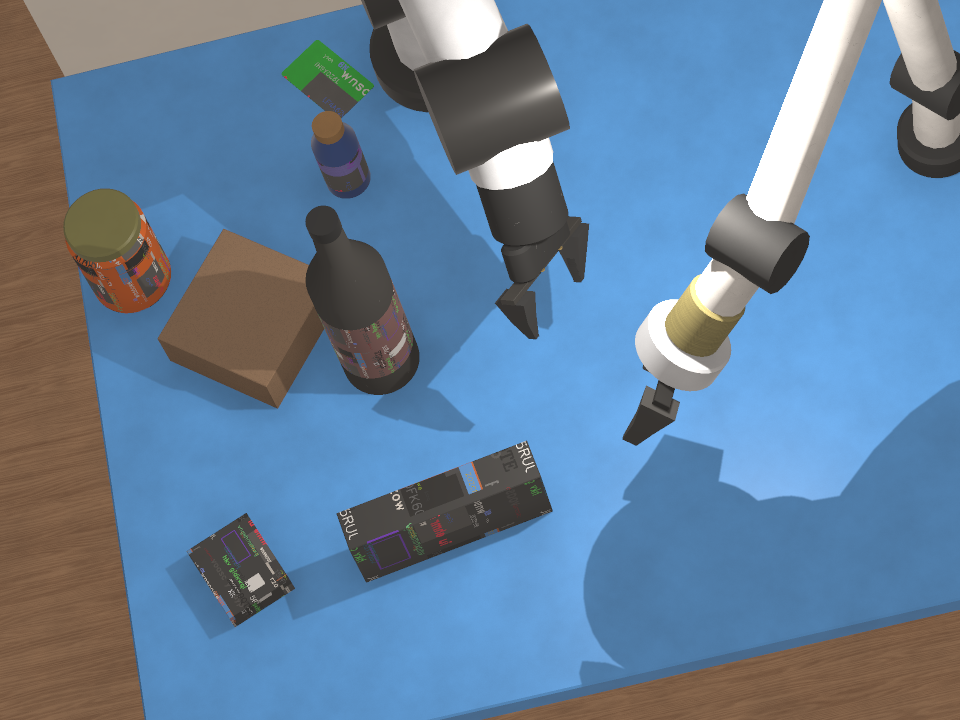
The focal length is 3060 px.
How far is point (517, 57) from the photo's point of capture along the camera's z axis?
2632 millimetres

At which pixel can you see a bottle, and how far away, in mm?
(339, 156), 2996 mm

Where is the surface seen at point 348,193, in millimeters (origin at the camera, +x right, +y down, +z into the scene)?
(-131, -166, 3061)

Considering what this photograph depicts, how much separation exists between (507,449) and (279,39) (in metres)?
0.575

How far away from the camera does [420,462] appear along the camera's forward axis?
2.940 meters

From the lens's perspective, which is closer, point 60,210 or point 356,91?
point 356,91

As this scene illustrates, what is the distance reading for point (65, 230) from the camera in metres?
2.955

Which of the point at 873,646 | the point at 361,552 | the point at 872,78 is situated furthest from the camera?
the point at 873,646

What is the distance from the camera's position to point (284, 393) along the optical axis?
298.5 cm

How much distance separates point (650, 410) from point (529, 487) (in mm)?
269

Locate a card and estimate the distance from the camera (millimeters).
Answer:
[327,79], 3131 millimeters

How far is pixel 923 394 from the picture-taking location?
2892 mm

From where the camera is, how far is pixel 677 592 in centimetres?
284.7

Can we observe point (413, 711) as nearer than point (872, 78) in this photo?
Yes

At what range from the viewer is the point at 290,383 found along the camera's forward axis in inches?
117.68

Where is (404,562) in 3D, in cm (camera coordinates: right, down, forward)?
(-7.1, 19.1, 288.5)

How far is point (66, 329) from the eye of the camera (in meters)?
4.063

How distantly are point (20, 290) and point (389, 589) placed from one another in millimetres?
1353

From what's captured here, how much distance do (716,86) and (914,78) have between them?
280 mm
